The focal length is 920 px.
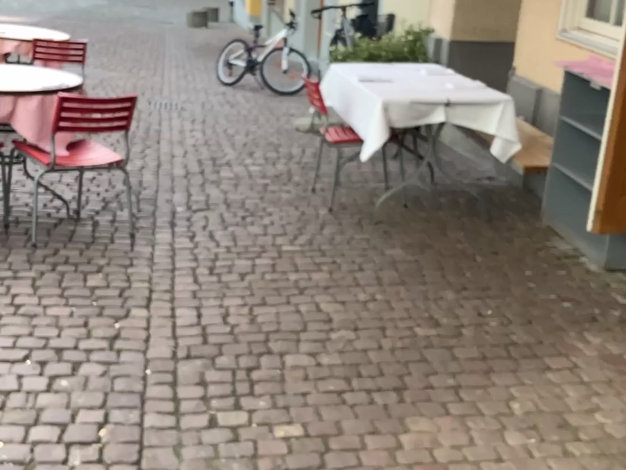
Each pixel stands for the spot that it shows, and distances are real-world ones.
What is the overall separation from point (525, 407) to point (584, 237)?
2125mm

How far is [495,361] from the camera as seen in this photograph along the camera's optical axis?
332cm

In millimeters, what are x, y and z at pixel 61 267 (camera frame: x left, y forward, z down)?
(1138, 4112, 146)

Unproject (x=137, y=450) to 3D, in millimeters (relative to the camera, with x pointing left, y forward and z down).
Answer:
(494, 2588, 607)

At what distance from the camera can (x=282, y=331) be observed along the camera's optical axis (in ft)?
11.6

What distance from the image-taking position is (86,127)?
443 cm

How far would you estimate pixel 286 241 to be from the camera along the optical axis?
4.69 metres

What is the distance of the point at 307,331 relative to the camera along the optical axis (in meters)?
3.53

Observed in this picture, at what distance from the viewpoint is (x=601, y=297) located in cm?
405

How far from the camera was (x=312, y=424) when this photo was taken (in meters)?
2.78

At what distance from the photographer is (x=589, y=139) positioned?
15.2ft

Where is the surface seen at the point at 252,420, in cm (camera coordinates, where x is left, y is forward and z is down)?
(18, 279, 56)

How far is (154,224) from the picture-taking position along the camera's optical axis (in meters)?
4.89
